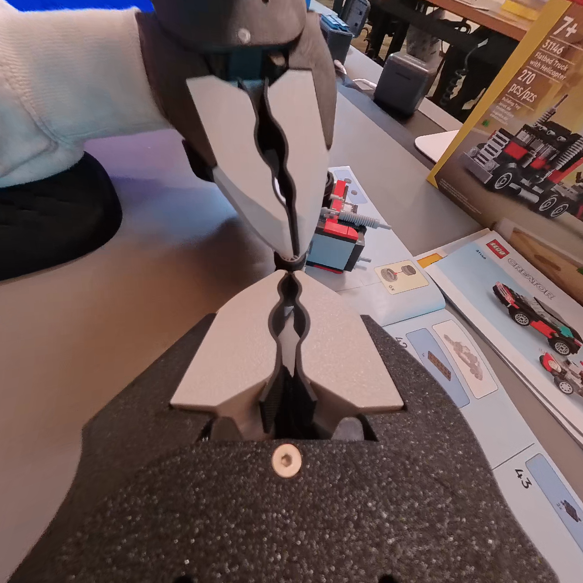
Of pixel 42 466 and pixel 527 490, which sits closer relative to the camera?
pixel 42 466

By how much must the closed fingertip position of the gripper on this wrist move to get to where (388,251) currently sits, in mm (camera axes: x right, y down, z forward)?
(93, -29, 86)

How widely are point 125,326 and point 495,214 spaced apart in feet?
1.185

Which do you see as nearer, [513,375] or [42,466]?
[42,466]

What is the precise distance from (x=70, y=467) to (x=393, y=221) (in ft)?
0.979

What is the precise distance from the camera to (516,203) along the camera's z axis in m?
0.248

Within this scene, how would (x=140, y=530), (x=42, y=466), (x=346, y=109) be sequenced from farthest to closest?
1. (x=346, y=109)
2. (x=42, y=466)
3. (x=140, y=530)

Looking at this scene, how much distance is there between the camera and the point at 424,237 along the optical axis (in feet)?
0.828

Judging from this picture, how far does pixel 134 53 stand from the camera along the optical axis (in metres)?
0.149

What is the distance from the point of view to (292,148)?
0.123m

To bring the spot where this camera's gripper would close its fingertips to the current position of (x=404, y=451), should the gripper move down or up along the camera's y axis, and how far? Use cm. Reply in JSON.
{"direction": "down", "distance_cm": 4.4}

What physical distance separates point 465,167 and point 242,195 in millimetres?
283

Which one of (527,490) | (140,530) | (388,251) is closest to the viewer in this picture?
(140,530)

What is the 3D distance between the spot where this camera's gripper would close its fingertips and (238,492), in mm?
109

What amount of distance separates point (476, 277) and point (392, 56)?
38.0 cm

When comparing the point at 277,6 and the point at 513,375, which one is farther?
the point at 513,375

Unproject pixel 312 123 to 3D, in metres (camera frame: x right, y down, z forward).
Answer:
(0.011, -0.086, 0.125)

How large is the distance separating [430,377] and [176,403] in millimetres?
72

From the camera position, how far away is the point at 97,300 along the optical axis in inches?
6.27

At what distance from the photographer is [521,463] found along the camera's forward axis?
5.95 inches

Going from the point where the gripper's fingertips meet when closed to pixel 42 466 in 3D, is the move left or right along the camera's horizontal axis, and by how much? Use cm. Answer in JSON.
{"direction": "left", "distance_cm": 11.4}

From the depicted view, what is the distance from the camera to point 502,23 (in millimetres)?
1040

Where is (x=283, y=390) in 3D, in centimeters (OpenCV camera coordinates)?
(-0.5, 6.0, 14.7)

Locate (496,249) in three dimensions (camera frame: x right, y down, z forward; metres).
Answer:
(0.215, -0.044, 0.256)

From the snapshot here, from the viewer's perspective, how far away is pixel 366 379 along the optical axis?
0.072m

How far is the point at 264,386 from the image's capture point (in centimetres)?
6.9

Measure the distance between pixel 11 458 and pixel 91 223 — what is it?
0.455ft
